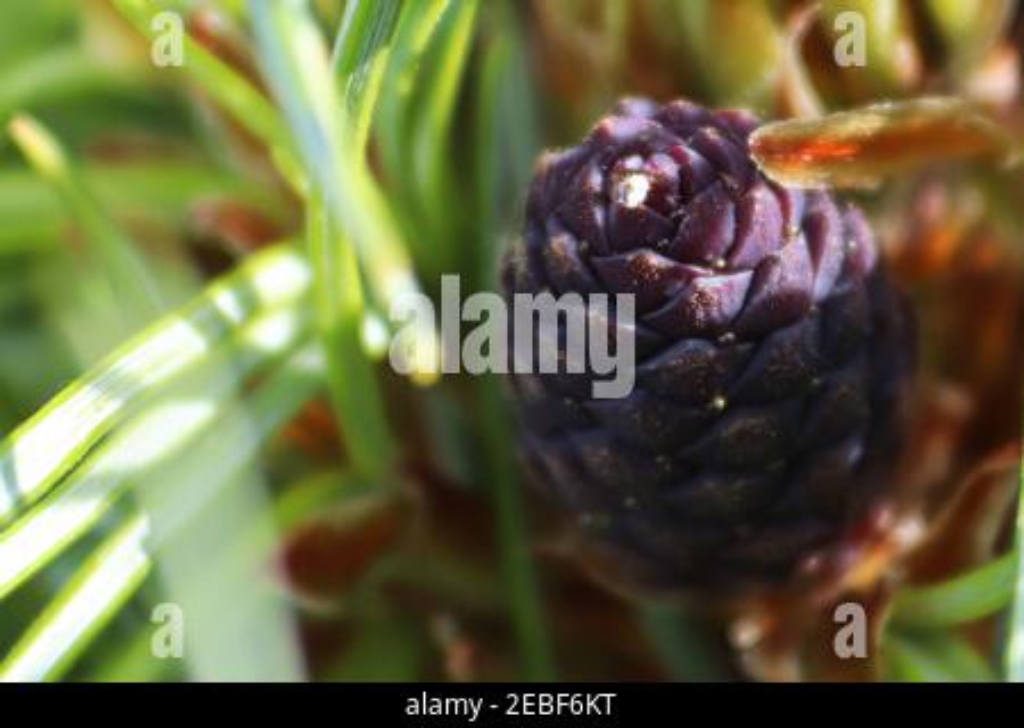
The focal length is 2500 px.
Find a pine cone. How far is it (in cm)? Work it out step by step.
Position in the image: (713, 356)
Opposite edges: (645, 101), (768, 583)
Size in the image = sqrt((768 - 645)^2 + (583 - 101)^2) = 497 px
Actual size ≈ 1.9 cm
Distance = focal length * actual size / size in the image = 2500 * 1.9 / 497 = 9.6 cm
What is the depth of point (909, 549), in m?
0.11
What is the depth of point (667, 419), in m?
0.10
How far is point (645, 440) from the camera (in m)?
0.10
